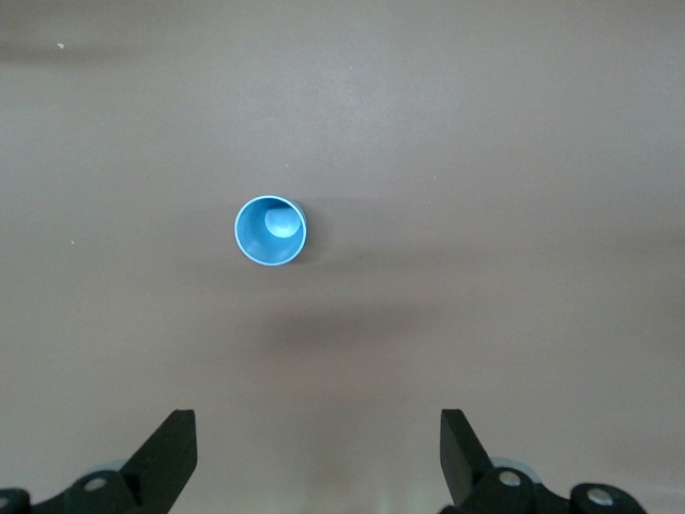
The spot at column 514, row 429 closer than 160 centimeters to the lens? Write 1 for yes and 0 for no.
1
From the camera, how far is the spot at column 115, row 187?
Around 54.1 centimeters.
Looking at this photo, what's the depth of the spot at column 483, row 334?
Around 60.2 centimeters.
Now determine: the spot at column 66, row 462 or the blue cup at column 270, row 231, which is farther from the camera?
The spot at column 66, row 462.
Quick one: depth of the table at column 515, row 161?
Around 54.4 centimeters.
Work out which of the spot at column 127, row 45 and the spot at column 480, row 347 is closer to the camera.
The spot at column 127, row 45.
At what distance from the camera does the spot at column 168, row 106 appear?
Around 51.8 centimeters.
